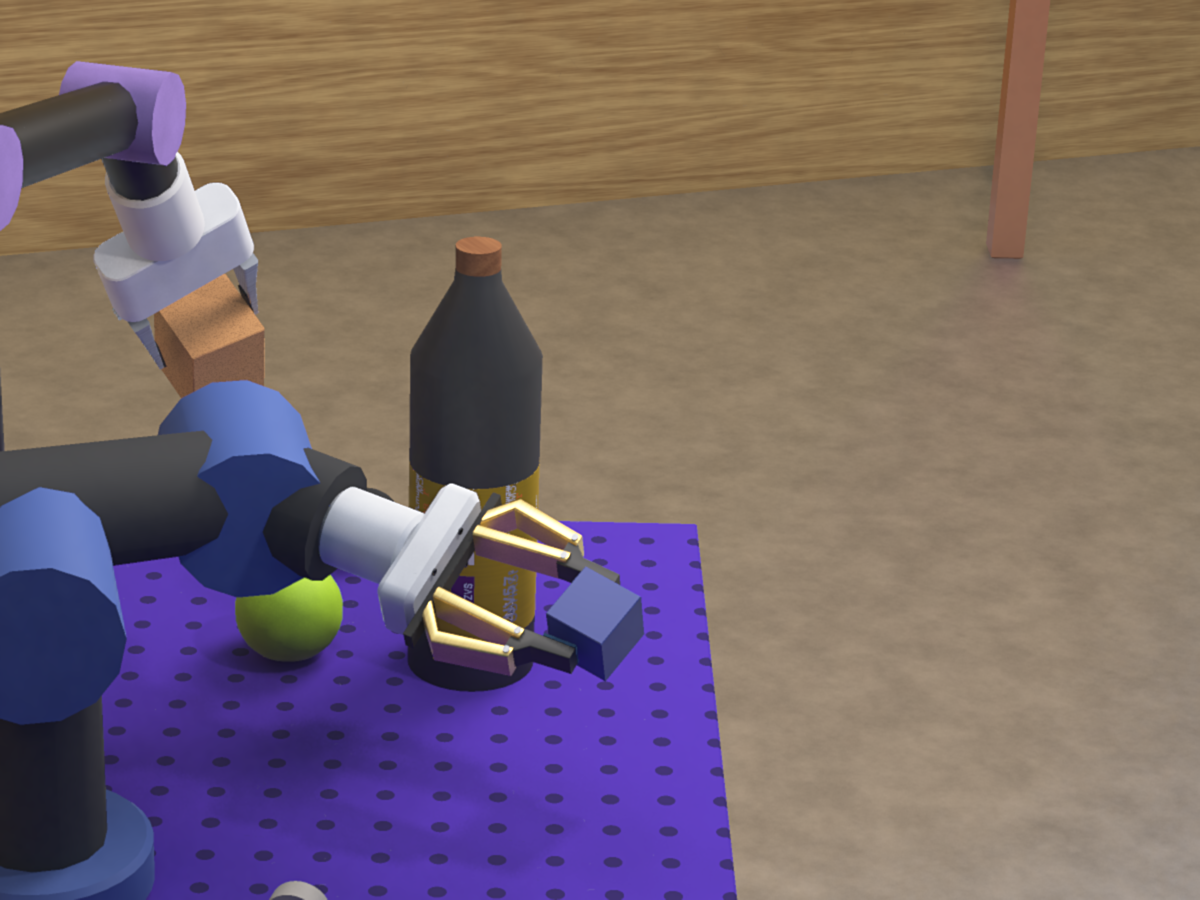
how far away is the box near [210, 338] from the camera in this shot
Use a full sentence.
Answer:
The box near [210, 338] sits 2.32 m from the camera.
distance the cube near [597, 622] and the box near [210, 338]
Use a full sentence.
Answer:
The estimated distance from the box near [210, 338] to the cube near [597, 622] is 0.62 m.
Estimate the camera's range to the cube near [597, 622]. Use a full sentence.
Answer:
The cube near [597, 622] is at a depth of 1.82 m.
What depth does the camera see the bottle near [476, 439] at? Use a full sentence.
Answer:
Looking through the camera, the bottle near [476, 439] is about 1.97 m away.
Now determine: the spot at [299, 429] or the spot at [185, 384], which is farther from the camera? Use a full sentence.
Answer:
In terms of distance to the camera, between the spot at [299, 429] and the spot at [185, 384] the larger belongs to the spot at [185, 384].
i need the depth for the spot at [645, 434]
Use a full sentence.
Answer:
The depth of the spot at [645, 434] is 4.19 m.
